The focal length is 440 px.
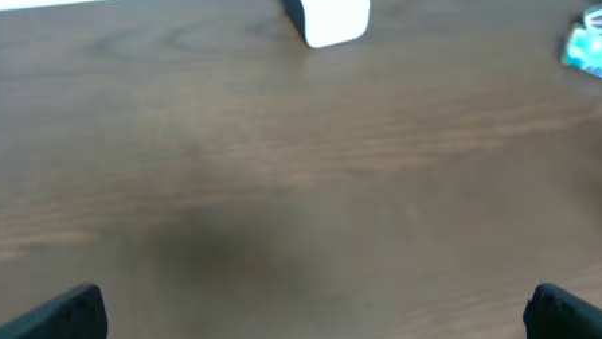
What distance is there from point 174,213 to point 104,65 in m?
0.218

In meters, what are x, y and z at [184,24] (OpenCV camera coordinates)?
(-0.149, -0.185, 0.556)

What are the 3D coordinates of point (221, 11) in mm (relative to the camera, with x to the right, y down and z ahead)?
(-106, -210, 575)

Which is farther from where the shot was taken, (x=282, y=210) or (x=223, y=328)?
(x=282, y=210)

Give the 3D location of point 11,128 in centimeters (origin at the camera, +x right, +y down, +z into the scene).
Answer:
(-29.6, -4.2, 44.9)

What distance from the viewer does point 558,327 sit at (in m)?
0.083

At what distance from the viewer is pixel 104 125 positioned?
0.460m

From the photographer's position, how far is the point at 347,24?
20.99 inches

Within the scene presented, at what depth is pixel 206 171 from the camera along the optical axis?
43.9 centimetres

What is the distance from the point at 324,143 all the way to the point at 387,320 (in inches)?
7.51

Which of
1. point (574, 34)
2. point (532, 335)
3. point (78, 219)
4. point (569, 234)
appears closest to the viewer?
point (532, 335)

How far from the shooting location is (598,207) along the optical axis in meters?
0.455

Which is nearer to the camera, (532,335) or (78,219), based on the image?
(532,335)

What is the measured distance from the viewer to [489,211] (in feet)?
1.447

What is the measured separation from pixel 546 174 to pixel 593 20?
0.907ft

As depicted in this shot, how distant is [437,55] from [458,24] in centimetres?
8.1

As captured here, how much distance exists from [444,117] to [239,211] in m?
0.263

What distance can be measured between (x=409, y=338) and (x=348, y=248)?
92 mm

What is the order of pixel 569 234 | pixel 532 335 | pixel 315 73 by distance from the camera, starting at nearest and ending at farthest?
pixel 532 335, pixel 569 234, pixel 315 73

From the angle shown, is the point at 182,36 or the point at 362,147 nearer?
the point at 362,147

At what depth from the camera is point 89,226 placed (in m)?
0.398

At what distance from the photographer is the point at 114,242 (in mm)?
391

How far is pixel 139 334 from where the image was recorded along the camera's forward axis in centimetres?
35.1
